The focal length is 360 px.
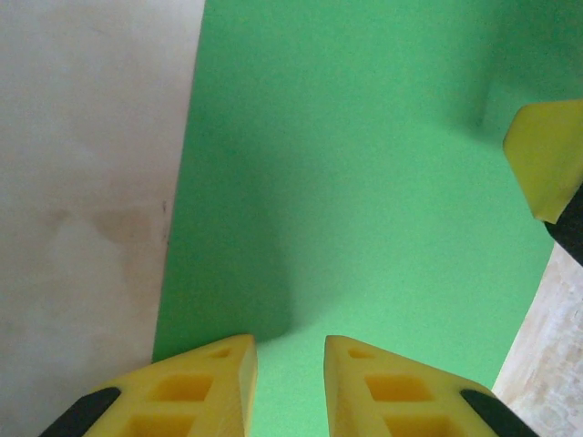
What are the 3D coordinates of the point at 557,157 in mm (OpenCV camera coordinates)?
(69, -16, 90)

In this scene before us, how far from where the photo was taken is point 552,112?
9.5 cm

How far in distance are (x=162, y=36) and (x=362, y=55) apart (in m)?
0.049

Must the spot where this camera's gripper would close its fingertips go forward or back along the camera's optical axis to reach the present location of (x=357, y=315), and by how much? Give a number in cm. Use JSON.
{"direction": "forward", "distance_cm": 2.5}

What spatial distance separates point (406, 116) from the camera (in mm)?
104

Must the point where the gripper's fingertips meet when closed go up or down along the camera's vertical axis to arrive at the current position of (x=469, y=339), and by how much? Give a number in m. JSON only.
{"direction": "down", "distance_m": 0.022}

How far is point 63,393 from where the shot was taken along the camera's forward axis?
0.070m

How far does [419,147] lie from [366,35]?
3.9 centimetres

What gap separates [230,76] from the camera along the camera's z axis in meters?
0.072

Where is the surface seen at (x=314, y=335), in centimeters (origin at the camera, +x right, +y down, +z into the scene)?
(0.9, 3.5, 11.0)

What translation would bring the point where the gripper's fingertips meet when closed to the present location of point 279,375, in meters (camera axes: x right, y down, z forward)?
(-0.003, 0.012, 0.013)

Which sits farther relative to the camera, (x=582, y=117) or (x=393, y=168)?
(x=393, y=168)

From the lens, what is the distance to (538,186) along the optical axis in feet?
0.312

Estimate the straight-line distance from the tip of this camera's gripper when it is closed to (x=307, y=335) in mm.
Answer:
16

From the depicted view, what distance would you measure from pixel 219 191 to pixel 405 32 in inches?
2.60

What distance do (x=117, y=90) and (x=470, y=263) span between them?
14.5 cm

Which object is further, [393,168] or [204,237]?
[393,168]

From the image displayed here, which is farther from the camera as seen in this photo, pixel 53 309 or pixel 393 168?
pixel 393 168

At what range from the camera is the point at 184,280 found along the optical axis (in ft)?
0.258

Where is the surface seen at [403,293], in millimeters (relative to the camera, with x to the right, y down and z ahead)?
(43, 26, 129)

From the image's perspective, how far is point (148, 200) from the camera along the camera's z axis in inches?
2.74

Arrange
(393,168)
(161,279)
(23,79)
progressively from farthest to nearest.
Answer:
(393,168)
(161,279)
(23,79)

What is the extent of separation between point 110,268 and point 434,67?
101 mm

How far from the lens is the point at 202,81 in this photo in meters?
0.069

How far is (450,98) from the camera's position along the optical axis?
11.2 centimetres

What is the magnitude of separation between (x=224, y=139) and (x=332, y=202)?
36 millimetres

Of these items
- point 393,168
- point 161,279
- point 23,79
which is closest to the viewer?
point 23,79
